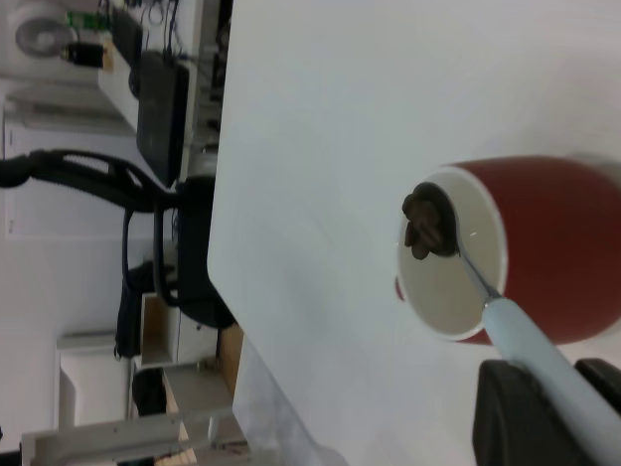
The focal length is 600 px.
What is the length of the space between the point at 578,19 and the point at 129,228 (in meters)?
2.48

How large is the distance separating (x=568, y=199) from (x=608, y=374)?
158mm

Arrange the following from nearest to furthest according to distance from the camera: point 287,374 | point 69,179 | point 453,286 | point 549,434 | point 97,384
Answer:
1. point 549,434
2. point 453,286
3. point 287,374
4. point 69,179
5. point 97,384

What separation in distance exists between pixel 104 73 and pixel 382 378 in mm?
2043

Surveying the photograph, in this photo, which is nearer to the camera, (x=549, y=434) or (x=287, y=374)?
(x=549, y=434)

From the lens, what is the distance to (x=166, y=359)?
2903 mm

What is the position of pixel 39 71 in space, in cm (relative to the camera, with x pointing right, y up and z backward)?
(-114.2, 68.3, -256.6)

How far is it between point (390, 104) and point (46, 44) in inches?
91.27

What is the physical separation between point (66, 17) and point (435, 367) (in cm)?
234.0

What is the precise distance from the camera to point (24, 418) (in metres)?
2.93

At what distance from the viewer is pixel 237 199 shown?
0.77m

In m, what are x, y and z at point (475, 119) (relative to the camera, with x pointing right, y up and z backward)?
(0.102, 0.070, -0.378)

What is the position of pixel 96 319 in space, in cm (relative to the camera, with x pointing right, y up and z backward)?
(-103.3, -41.9, -292.9)

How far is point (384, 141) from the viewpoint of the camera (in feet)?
1.54

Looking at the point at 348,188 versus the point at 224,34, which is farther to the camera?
the point at 224,34

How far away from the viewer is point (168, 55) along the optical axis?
1.32 meters

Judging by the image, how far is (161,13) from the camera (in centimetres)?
138.7

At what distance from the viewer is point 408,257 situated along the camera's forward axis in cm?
29.8

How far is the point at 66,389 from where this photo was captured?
116.66 inches

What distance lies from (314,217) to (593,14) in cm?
32.0

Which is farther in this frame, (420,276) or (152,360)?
(152,360)

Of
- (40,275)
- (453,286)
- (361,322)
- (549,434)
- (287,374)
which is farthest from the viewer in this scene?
(40,275)

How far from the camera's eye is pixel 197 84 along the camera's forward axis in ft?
4.01
